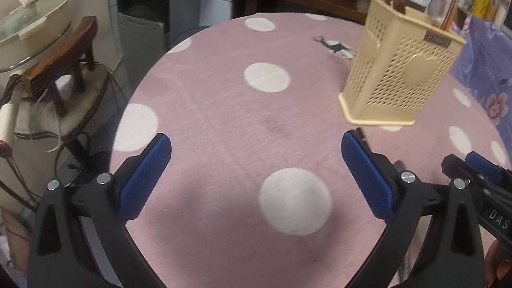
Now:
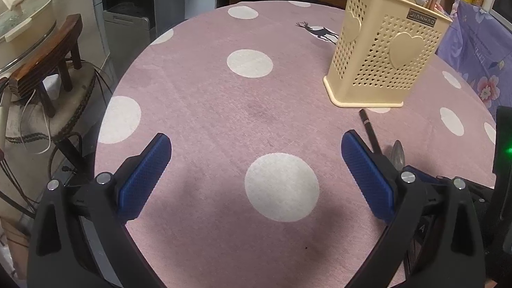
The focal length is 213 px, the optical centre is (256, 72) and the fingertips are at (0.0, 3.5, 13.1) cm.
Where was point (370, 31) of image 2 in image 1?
[388, 52]
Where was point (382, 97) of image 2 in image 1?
[394, 115]
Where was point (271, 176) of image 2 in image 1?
[285, 190]
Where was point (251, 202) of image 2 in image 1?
[265, 216]
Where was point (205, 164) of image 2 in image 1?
[221, 176]
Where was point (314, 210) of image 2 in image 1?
[325, 225]
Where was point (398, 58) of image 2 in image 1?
[412, 78]
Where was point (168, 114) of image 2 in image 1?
[185, 125]
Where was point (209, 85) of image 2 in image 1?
[226, 98]
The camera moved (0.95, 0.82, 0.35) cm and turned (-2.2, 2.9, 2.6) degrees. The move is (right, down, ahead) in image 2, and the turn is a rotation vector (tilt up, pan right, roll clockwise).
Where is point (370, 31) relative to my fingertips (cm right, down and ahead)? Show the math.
Same point in image 1: (388, 52)
Lens distortion: too large to triangulate
Depth ≈ 19.2 cm
Right of the camera ≈ 11.7 cm
Down from the camera ≈ -4.2 cm
Offset = (right, down, depth) − fingertips = (11.7, -4.2, 19.2) − (0.0, 3.5, 13.1) = (11.7, -7.7, 6.1) cm
Would the fingertips close on that exact spot? no
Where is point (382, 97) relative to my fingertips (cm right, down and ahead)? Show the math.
Same point in image 1: (394, 115)
Lens distortion: too large to triangulate
Depth ≈ 25.5 cm
Right of the camera ≈ 17.4 cm
Down from the camera ≈ 3.4 cm
Offset = (right, down, depth) − fingertips = (17.4, 3.4, 25.5) − (0.0, 3.5, 13.1) = (17.4, -0.1, 12.4) cm
Would the fingertips close on that exact spot? no
